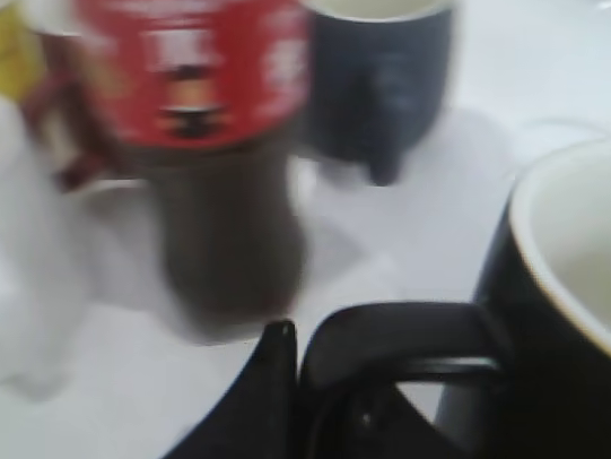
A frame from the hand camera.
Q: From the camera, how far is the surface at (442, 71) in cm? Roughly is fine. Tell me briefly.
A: Maybe 26 cm.
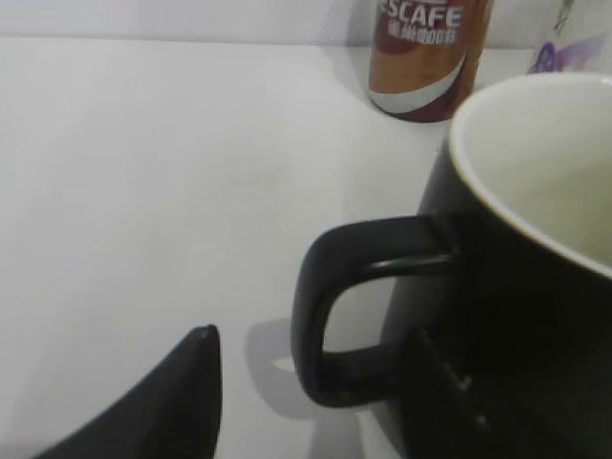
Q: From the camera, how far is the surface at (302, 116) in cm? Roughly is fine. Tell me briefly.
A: Maybe 29 cm.
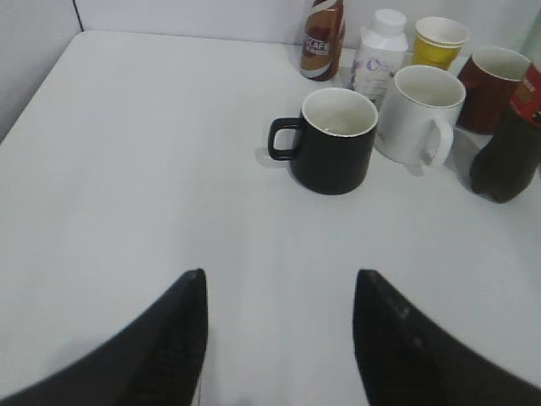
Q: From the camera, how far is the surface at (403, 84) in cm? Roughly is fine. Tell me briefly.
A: Maybe 50 cm.
